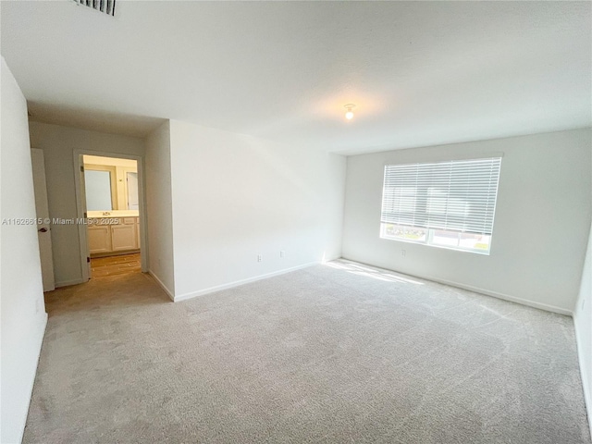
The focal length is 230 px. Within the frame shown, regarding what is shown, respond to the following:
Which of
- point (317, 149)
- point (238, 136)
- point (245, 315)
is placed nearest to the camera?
point (245, 315)

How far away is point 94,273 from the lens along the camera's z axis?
422 cm

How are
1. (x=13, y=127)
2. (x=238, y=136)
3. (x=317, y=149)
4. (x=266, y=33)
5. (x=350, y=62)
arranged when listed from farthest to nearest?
1. (x=317, y=149)
2. (x=238, y=136)
3. (x=13, y=127)
4. (x=350, y=62)
5. (x=266, y=33)

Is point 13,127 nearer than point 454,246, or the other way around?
point 13,127

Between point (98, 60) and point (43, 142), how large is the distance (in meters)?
2.71

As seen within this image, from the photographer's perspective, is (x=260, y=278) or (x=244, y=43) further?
(x=260, y=278)

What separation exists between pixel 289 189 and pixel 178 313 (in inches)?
106

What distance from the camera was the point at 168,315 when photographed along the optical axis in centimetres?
281

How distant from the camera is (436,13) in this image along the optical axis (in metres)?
1.17

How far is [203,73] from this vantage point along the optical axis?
71.6 inches

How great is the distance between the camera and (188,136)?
3104 mm

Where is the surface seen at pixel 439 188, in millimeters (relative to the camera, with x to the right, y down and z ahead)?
(2517, -591, 4094)

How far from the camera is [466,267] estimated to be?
3840 millimetres

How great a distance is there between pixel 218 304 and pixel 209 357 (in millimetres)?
1045

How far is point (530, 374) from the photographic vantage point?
200 centimetres

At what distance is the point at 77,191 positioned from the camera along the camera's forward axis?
11.8 feet

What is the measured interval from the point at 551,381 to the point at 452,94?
8.37ft

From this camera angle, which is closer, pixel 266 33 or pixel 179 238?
pixel 266 33

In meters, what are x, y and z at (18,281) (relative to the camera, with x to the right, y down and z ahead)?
(-2.04, 0.44, 1.72)

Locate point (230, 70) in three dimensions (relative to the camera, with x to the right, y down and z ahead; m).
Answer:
(-0.49, -1.14, 1.77)

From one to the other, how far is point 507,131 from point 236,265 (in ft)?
14.1

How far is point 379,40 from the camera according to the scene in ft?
4.53

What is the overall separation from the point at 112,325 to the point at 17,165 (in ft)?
5.77
